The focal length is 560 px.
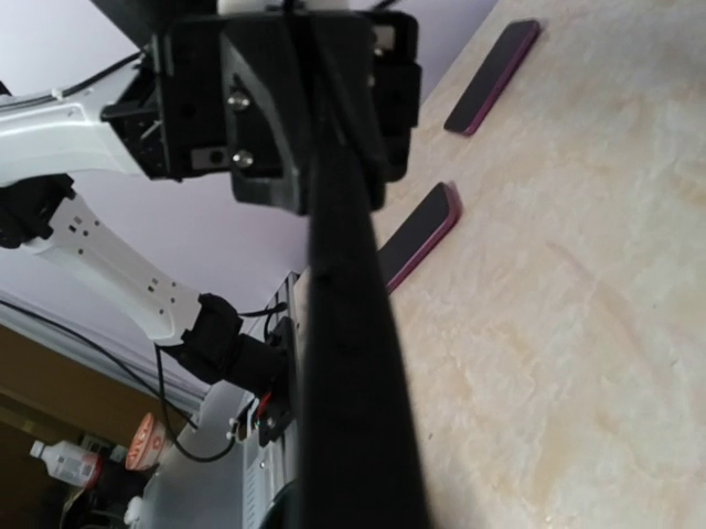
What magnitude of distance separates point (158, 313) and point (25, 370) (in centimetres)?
134.7

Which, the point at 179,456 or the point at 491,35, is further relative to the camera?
the point at 179,456

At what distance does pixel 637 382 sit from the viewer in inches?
10.37

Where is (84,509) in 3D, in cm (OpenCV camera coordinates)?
(-153.4, 142.8, 294.2)

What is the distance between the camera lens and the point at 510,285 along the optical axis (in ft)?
1.295

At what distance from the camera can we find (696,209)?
279 mm

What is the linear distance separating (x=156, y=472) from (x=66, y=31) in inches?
30.50

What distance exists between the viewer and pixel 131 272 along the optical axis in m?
0.562

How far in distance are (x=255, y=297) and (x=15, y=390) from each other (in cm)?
117.6

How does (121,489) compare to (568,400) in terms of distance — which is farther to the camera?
(121,489)

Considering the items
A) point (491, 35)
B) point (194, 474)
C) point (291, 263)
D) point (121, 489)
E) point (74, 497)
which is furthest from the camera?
point (74, 497)

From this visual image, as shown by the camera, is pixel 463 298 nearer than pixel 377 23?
No

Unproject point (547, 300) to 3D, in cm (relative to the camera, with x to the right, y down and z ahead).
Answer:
(13.0, 2.3, 35.3)

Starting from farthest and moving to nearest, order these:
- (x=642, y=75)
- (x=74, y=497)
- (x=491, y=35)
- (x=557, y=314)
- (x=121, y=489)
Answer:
(x=74, y=497), (x=121, y=489), (x=491, y=35), (x=642, y=75), (x=557, y=314)

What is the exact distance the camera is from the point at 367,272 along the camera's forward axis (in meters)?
0.078

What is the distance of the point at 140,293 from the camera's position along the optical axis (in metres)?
0.568

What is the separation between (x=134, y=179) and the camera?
78.2 centimetres

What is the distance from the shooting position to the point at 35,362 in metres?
1.635

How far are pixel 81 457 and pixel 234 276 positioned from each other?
488 mm

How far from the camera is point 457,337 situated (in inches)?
16.49

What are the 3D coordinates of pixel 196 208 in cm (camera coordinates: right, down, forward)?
(-22.4, -8.3, 81.6)

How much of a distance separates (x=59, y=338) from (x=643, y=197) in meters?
0.867

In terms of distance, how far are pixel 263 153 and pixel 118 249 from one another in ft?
1.367
